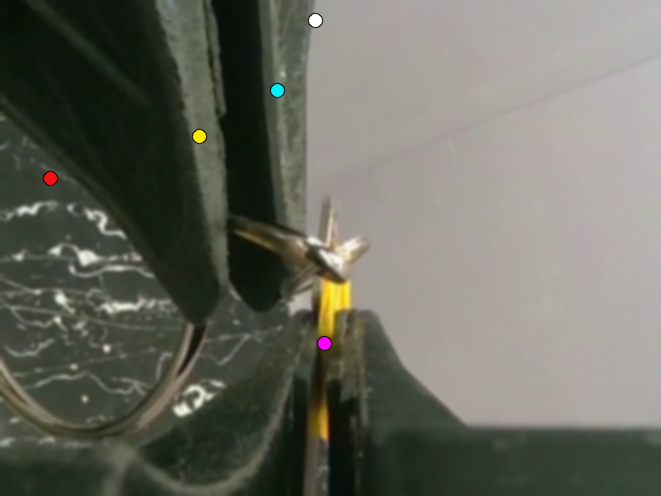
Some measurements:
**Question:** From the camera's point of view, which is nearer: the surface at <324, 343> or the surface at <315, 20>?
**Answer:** the surface at <324, 343>

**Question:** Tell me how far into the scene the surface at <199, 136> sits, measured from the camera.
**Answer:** about 4.5 inches

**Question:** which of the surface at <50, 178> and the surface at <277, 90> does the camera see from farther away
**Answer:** the surface at <50, 178>

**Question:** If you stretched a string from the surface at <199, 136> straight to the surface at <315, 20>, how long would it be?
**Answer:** about 30.1 inches

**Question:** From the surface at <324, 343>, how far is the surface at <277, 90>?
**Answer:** about 1.8 inches

